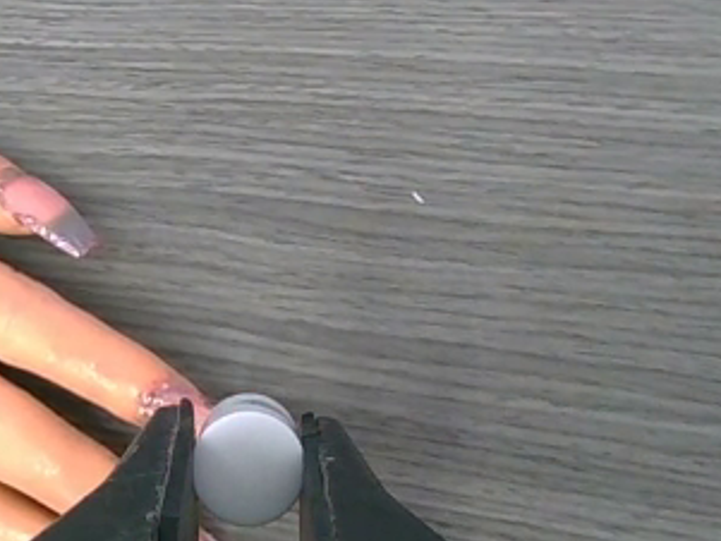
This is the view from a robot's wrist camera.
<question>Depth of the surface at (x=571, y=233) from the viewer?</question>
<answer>Roughly 18.2 centimeters.</answer>
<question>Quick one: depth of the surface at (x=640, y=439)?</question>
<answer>Roughly 17.0 centimeters.</answer>
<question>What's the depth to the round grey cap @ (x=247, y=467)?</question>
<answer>Roughly 12.6 centimeters.</answer>
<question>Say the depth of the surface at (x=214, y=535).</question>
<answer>Roughly 17.6 centimeters.</answer>
